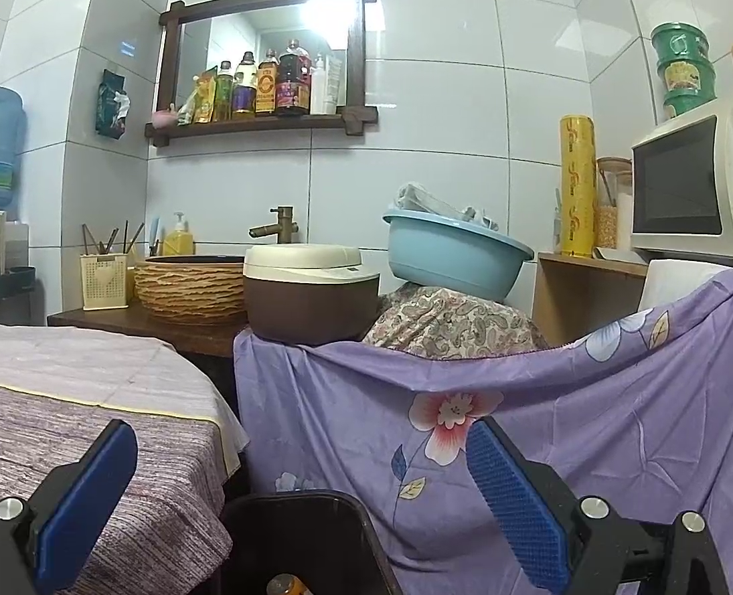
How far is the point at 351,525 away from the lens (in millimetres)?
531

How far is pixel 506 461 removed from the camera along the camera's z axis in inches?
3.82

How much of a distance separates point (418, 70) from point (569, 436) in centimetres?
108.1

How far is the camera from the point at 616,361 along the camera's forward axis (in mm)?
422

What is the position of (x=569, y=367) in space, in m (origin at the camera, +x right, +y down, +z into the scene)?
(0.249, 0.081, 0.452)

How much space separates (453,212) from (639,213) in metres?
0.416

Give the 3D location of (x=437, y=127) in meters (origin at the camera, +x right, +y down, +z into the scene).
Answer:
(0.222, -0.497, 1.134)

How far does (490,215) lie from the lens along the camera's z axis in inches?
45.42

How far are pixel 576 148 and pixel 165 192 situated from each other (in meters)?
1.264

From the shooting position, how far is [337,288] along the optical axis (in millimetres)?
749

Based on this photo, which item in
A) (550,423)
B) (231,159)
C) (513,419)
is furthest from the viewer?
(231,159)

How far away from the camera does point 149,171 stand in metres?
1.239

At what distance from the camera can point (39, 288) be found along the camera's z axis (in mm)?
904

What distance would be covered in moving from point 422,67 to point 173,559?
1.295 meters

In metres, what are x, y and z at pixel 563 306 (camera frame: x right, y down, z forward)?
(0.590, 0.025, 1.125)

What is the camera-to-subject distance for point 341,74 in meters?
1.104

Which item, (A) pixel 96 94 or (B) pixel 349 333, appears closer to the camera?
(B) pixel 349 333

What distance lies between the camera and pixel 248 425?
747 mm

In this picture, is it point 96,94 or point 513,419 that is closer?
point 513,419

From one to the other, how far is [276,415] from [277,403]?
24mm

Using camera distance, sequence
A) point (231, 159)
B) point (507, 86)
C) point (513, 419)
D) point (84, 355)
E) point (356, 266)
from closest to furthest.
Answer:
point (513, 419)
point (84, 355)
point (356, 266)
point (507, 86)
point (231, 159)

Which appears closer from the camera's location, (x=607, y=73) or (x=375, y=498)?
(x=375, y=498)

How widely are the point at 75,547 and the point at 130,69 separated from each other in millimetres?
1454
